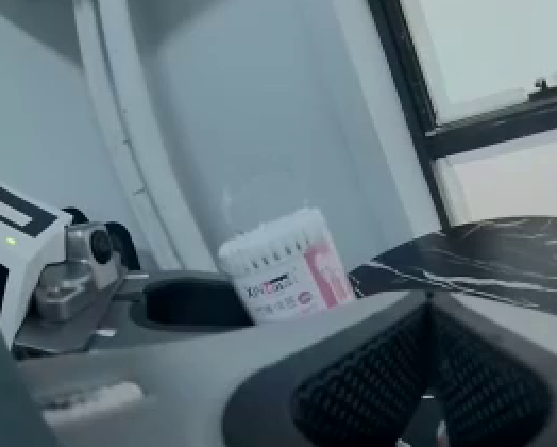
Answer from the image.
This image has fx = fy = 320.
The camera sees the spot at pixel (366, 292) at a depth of 0.73 meters.
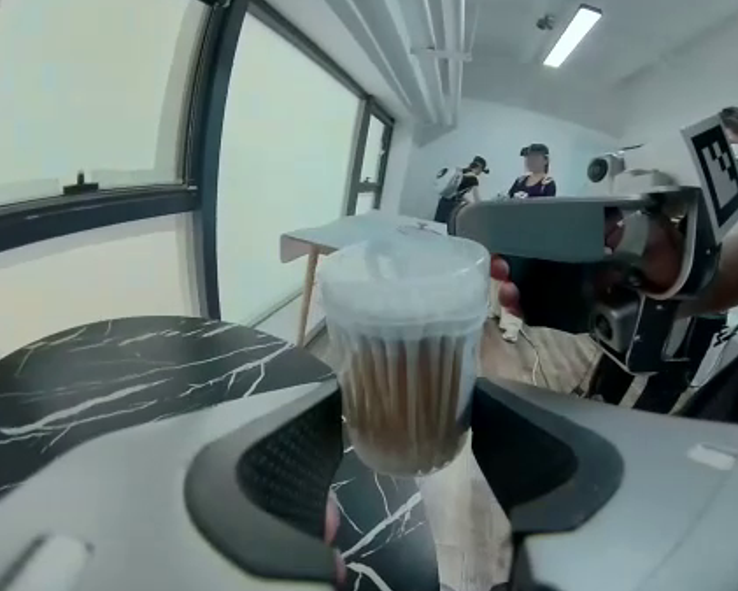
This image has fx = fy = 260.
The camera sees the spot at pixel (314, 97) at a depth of 1.43 meters.
